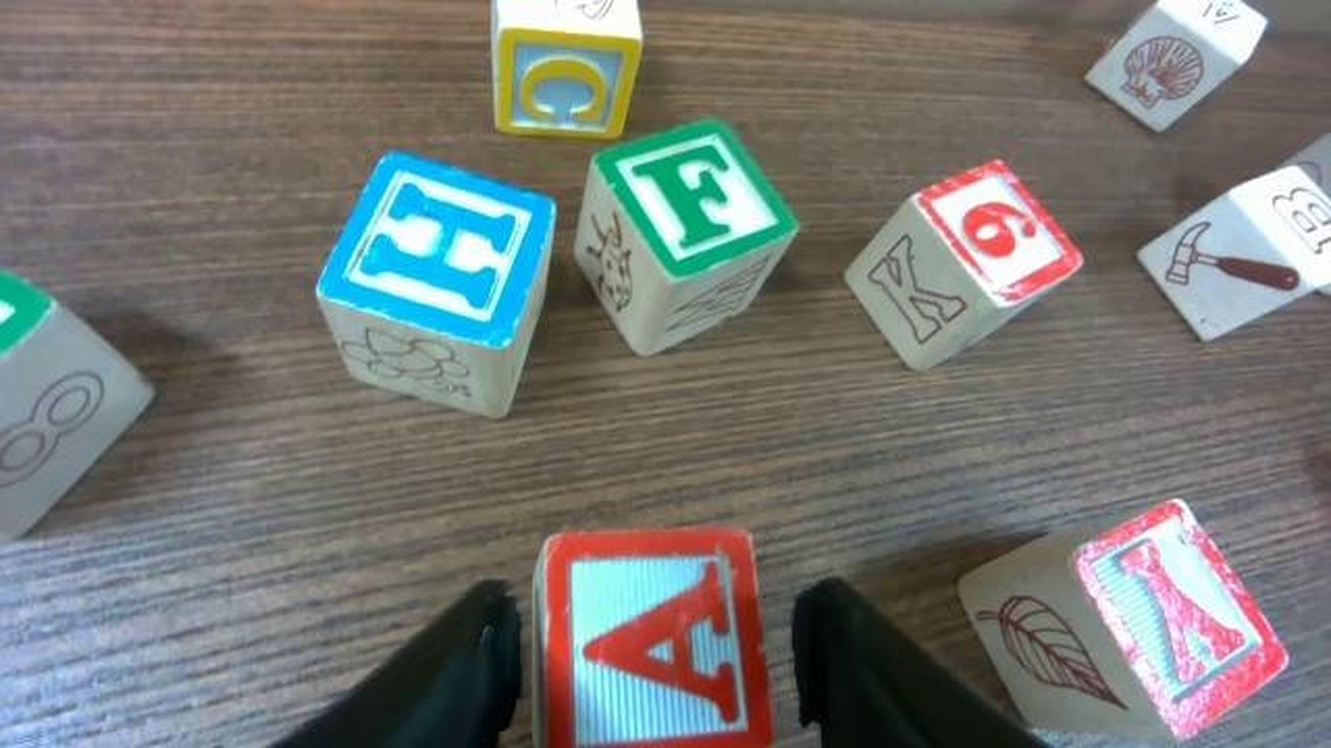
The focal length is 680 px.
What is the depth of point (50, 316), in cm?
9.1
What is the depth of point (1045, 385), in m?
0.165
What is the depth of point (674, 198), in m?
0.122
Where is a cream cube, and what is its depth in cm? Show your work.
Position in the image: (1240, 260)
Edges: (1219, 199), (1273, 308)
Apparent size = sqrt((1273 - 1219)**2 + (308 - 199)**2) = 122 px
Real size ~ 3.0 cm
Distance = focal length * real size / apparent size = 680 * 3.0 / 122 = 16.7 cm
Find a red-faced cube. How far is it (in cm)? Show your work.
Position in the image: (968, 256)
Edges: (911, 197), (1001, 322)
Apparent size = sqrt((1001 - 911)**2 + (322 - 197)**2) = 154 px
Real size ~ 3.1 cm
Distance = focal length * real size / apparent size = 680 * 3.1 / 154 = 13.7 cm
